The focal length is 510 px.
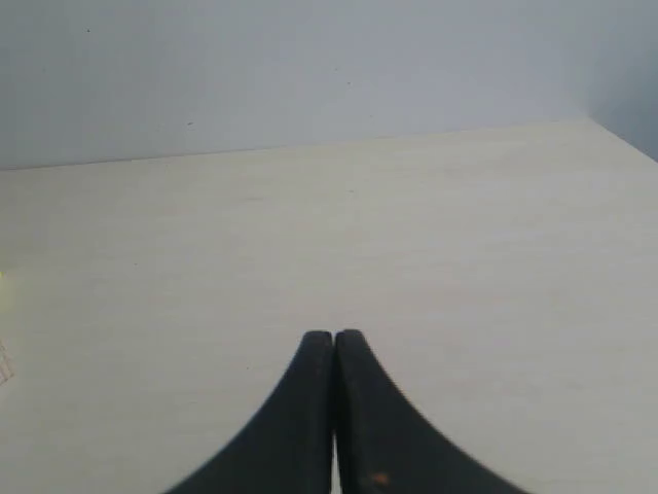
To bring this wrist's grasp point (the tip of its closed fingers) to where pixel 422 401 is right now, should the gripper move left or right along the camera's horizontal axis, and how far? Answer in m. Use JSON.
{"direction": "right", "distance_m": 0.059}

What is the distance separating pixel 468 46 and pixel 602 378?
0.422 meters

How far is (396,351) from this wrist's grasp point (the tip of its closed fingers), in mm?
250

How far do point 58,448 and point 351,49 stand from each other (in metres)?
0.492

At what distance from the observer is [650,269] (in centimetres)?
42.3

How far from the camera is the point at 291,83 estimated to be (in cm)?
62.4

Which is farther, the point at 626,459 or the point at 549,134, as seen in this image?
the point at 549,134

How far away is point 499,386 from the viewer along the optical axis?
1.084ft

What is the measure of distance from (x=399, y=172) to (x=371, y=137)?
10.2 centimetres

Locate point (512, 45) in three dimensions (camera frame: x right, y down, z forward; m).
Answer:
(0.224, -0.219, 0.618)

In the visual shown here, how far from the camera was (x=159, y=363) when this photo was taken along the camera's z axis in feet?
1.187

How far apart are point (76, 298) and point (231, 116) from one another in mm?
308

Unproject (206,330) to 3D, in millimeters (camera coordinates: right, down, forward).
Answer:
(-92, 79, 387)

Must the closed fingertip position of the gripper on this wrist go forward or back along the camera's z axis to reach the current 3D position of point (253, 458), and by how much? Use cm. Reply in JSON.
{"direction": "back", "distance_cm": 5.1}

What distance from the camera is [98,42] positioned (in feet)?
1.895

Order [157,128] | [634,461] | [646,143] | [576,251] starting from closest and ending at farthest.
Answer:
[634,461]
[576,251]
[157,128]
[646,143]

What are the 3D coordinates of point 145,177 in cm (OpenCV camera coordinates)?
(-22.0, -6.0, 61.8)

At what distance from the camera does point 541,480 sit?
0.278 metres

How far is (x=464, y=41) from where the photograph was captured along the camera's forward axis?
0.610 metres

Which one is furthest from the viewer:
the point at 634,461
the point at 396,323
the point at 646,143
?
the point at 646,143

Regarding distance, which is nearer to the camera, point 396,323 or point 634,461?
point 634,461

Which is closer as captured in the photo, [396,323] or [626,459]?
[626,459]

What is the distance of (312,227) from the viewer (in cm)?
50.3

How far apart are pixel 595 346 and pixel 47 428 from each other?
14.40 inches

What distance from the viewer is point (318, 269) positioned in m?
0.445

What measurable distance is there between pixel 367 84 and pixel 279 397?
586 millimetres

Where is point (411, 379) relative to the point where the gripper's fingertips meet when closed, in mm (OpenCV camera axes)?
(55, 68, 218)
